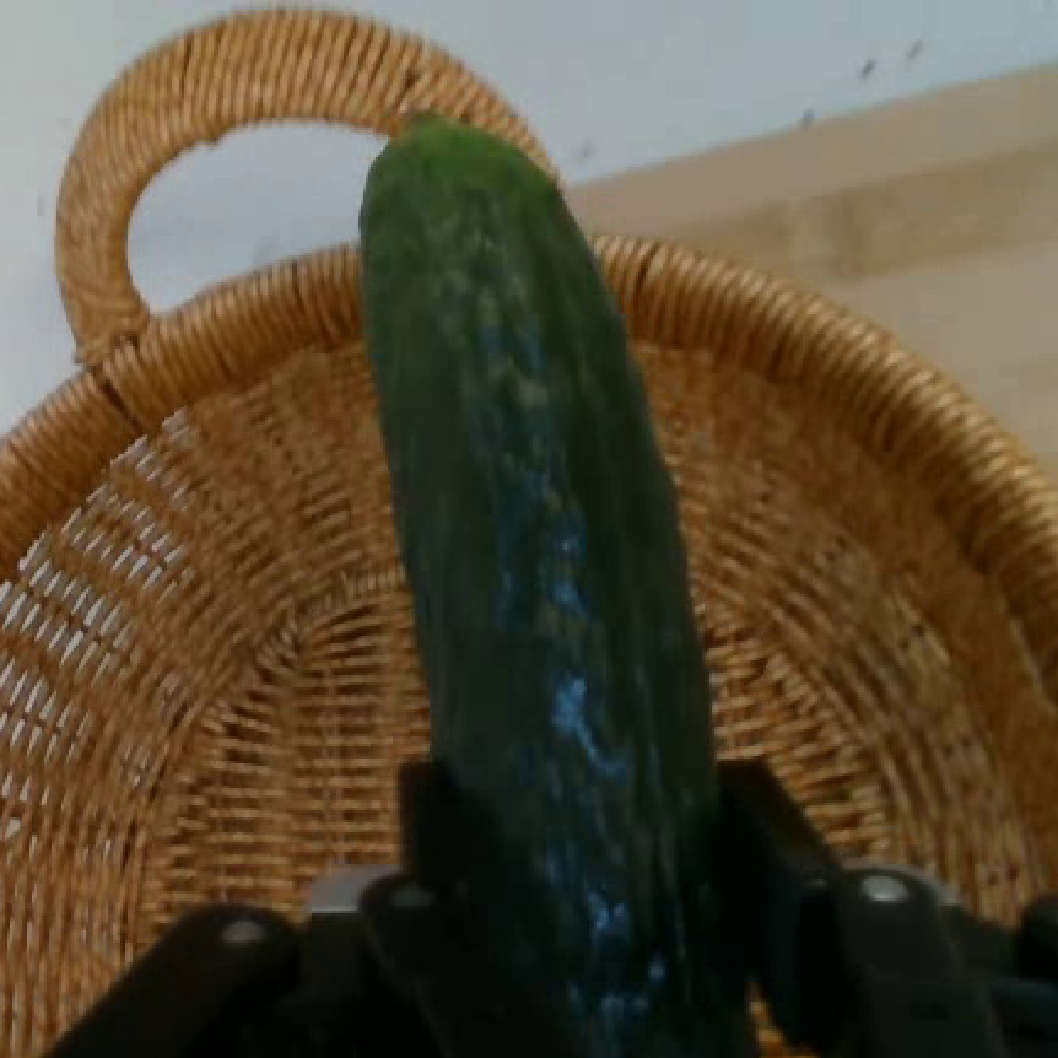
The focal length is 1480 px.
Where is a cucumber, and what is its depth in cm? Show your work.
Position in the image: (533, 489)
Edges: (417, 622), (686, 577)
Apparent size = sqrt((686 - 417)^2 + (622 - 577)^2) = 273 px
True size: about 3.1 cm
Depth = focal length * true size / apparent size = 1480 * 3.1 / 273 = 16.8 cm
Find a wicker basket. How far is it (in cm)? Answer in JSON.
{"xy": [133, 700], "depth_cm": 36.0}
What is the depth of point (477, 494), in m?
0.166
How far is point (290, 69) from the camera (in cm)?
27.1
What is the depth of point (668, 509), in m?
0.174
